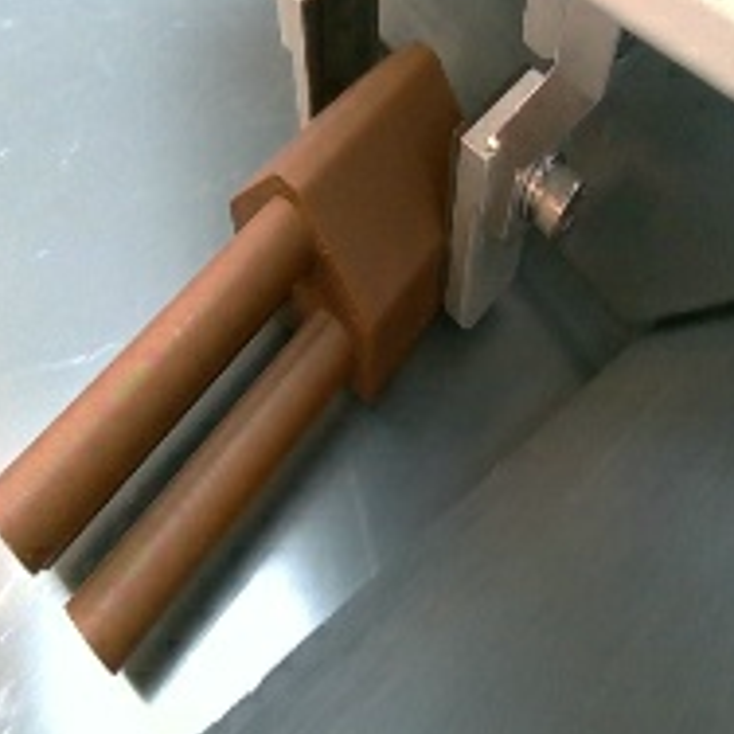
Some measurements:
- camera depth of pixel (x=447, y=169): 0.124 metres
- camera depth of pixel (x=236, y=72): 0.178 metres
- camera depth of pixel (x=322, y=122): 0.116 metres
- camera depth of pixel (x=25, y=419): 0.133 metres
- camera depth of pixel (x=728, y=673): 0.068 metres
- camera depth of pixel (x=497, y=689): 0.080 metres
